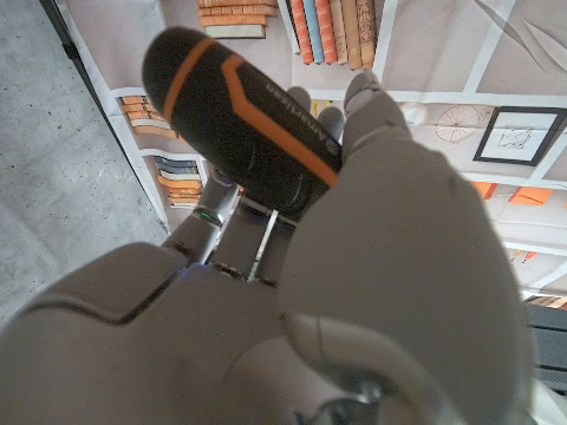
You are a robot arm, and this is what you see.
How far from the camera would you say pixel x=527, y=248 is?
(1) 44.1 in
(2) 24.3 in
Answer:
2
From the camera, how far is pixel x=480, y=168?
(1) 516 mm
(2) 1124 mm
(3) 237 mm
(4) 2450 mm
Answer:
1
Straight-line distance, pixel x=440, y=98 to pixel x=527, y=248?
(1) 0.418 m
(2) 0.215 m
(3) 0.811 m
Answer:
1
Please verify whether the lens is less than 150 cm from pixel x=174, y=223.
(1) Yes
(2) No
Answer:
1
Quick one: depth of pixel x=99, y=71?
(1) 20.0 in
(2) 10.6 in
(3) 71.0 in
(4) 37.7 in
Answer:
1
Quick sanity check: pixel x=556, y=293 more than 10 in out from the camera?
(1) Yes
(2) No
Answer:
1
